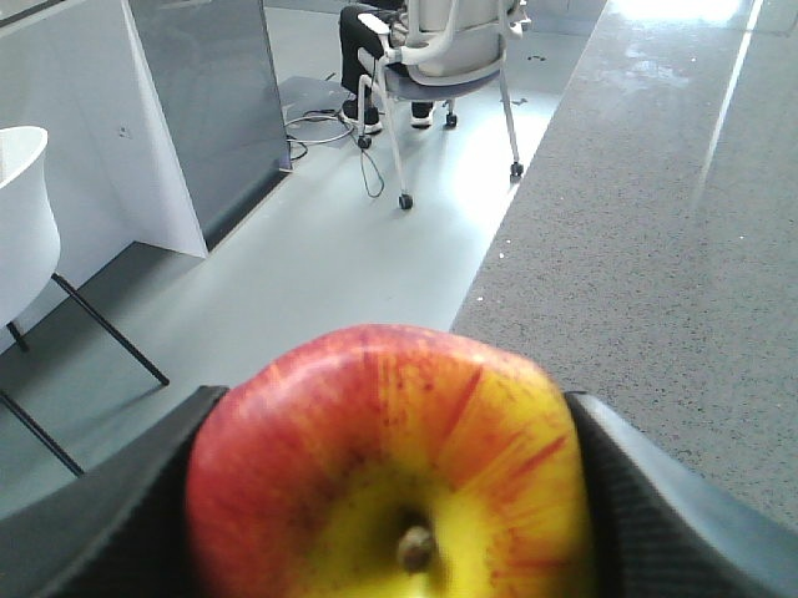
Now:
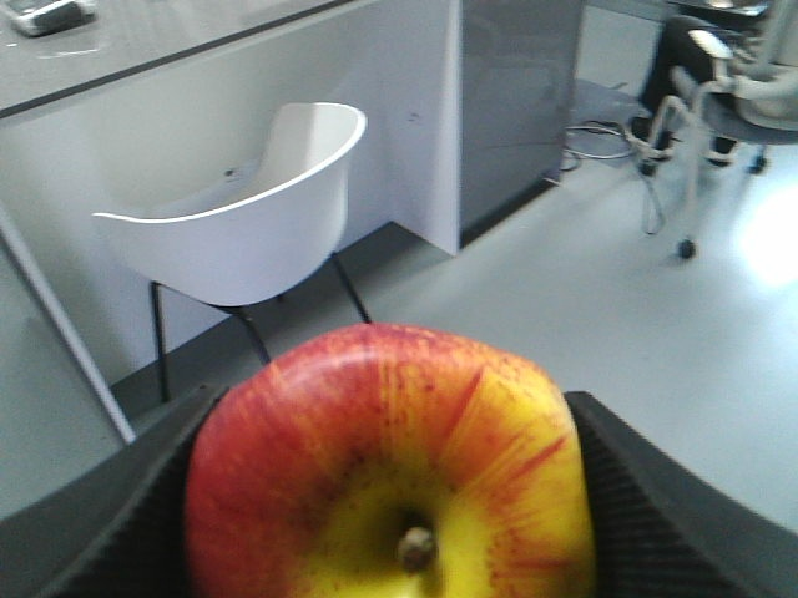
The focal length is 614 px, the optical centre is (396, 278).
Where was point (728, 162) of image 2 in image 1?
[428, 124]
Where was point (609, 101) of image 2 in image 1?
[324, 91]
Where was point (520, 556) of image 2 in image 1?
moved
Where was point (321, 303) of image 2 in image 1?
[74, 336]
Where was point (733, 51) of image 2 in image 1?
[393, 27]
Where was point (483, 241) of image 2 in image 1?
[232, 237]
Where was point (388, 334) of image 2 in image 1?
moved
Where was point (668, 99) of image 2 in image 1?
[362, 78]
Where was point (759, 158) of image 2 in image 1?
[449, 116]
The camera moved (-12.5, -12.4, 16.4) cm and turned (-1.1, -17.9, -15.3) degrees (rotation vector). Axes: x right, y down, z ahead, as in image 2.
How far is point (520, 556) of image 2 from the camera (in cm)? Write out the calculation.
Same point in image 1: it moved, so can't triangulate
Estimated depth ~ 8.9 cm
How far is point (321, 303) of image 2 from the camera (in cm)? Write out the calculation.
Same point in image 1: (74, 336)
Lens distortion: small
With the camera's turn undone = (74, 336) rotated by (1.1, 17.9, 15.3) degrees = (287, 265)
Disparity in y = 265 - 303 = -38 px
Pixels from centre = 265 - 278 = -13 px
Depth = (focal length * move down - pixels from centre * move ahead) / disparity = (614 * (-12.4) - (-13) * 16.4) / (-38) = (-7613.6 - (-213.2)) / (-38) = -7400.4 / (-38) = 194.7 cm
